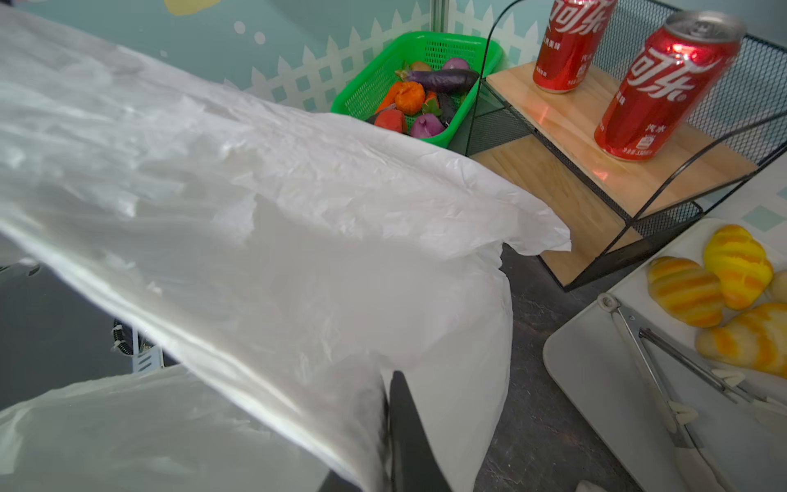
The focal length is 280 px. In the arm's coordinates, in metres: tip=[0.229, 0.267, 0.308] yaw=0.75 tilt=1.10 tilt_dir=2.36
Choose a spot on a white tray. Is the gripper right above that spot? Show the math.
White tray: pixel (588, 364)
Where the gripper would land: (383, 392)
Offset right in the picture ≈ 0.235 m
Offset up in the picture ≈ 0.064 m
Picture right, in the arm's axes = (cos(yaw), sin(yaw)) = (cos(0.75), sin(0.75)) = (0.732, 0.682)
Picture up, in the arm's axes = (-sin(yaw), cos(yaw)) = (-0.682, 0.732)
Move = offset right · picture right + offset up · picture up = 0.235 · (0.732, 0.682) + 0.064 · (-0.682, 0.732) = (0.128, 0.207) m
Goal = tip + move = (0.229, 0.267) + (0.128, 0.207) = (0.357, 0.474) m
Distance to move = √(0.128² + 0.207²) = 0.243 m
Lined up (within 0.02 m)? 0.243 ≥ 0.02, so no
